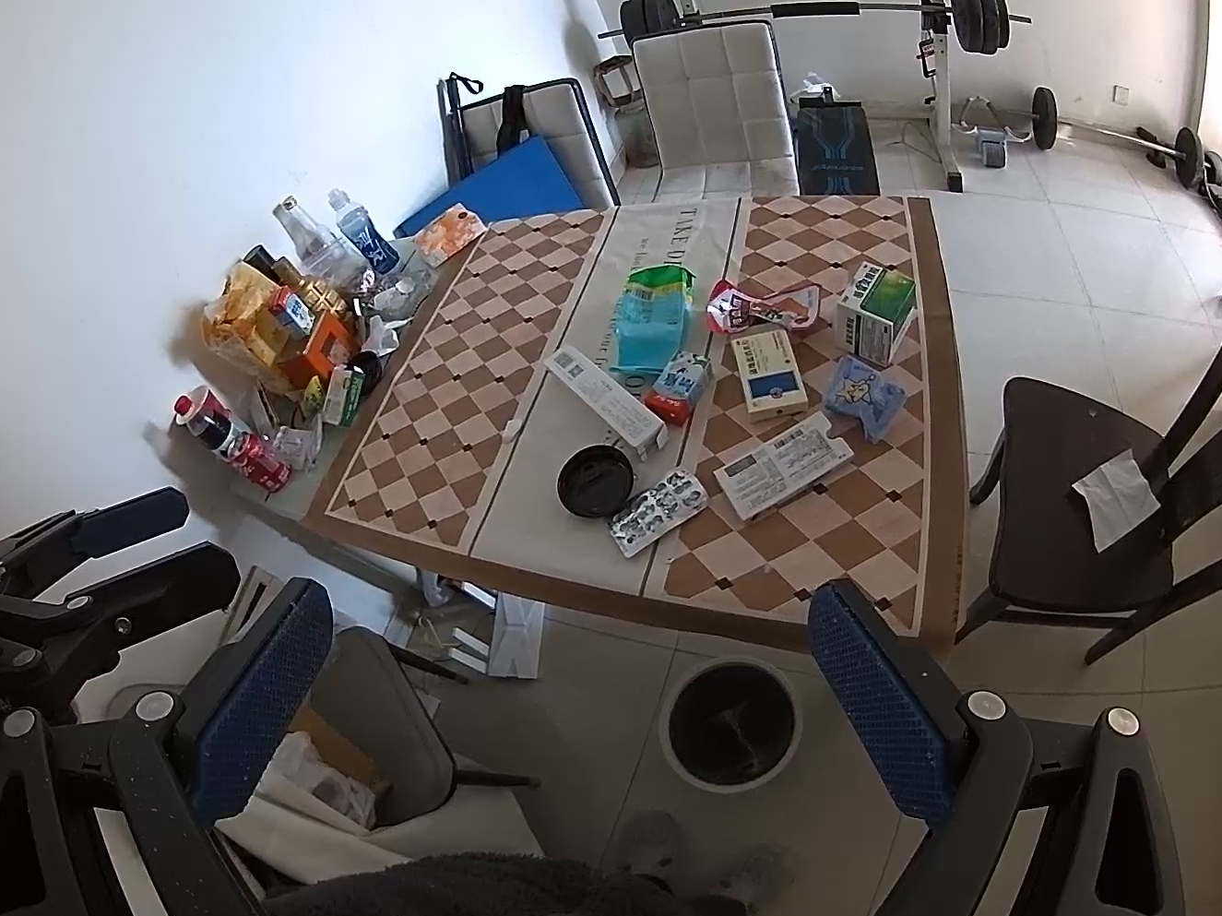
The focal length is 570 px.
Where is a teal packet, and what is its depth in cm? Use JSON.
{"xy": [649, 320], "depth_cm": 73.4}
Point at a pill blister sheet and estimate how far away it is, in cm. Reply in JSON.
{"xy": [658, 512], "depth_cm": 60.8}
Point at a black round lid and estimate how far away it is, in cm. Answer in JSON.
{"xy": [595, 482], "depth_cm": 65.3}
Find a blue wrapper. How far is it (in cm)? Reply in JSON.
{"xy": [861, 389], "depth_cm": 56.7}
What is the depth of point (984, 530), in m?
1.081
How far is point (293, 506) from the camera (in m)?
0.831
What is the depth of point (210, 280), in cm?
88.3
